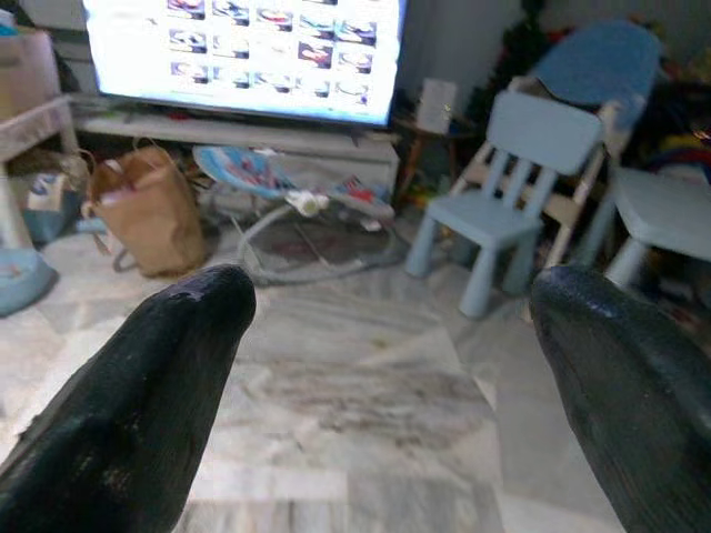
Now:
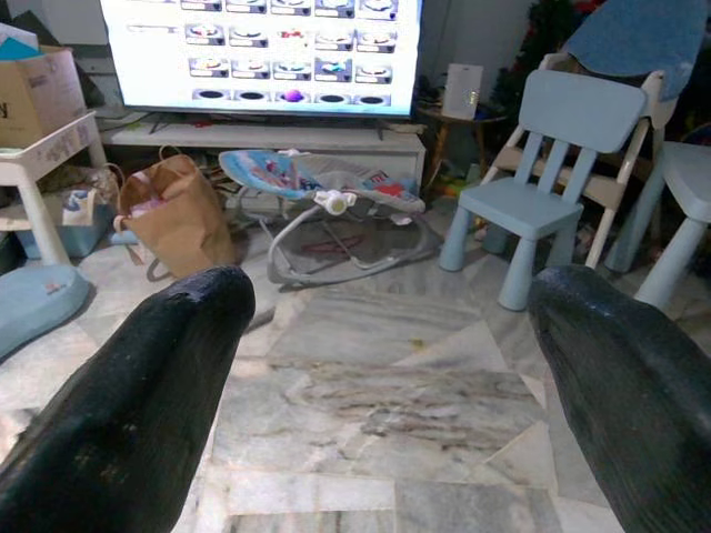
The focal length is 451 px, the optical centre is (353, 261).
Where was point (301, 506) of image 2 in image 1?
[256, 495]
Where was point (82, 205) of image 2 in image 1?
[50, 191]
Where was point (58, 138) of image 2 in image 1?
[29, 121]
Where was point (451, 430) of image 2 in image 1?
[406, 427]
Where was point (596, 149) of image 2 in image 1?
[556, 169]
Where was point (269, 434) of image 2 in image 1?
[228, 426]
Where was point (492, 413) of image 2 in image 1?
[446, 413]
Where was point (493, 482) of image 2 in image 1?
[442, 477]
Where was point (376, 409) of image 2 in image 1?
[334, 405]
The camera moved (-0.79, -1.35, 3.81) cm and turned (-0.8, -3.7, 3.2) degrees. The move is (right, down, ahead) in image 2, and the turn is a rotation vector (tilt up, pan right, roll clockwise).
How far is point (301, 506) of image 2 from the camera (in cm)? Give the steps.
Match in image 1: (256, 495)
Lens distortion: small
Without the rotation = (256, 495) rotated by (0.8, 3.7, -3.2) degrees = (299, 489)
Parallax in y = 489 - 506 = -17 px
Pixels from centre = 489 - 261 = 228 px
Depth = (focal length * move down - pixels from centre * move ahead) / parallax = (451 * (-1.35) - 228 * 3.81) / (-17) = (-608.85 - 868.68) / (-17) = -1477.53 / (-17) = 86.9 cm
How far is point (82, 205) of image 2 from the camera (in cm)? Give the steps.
Match in image 1: (50, 191)
Lens distortion: small
Without the rotation = (50, 191) rotated by (0.8, 3.7, -3.2) degrees = (87, 203)
Parallax in x = 87 - 82 = 5 px, too small to triangulate
Estimated depth: about 143.5 cm
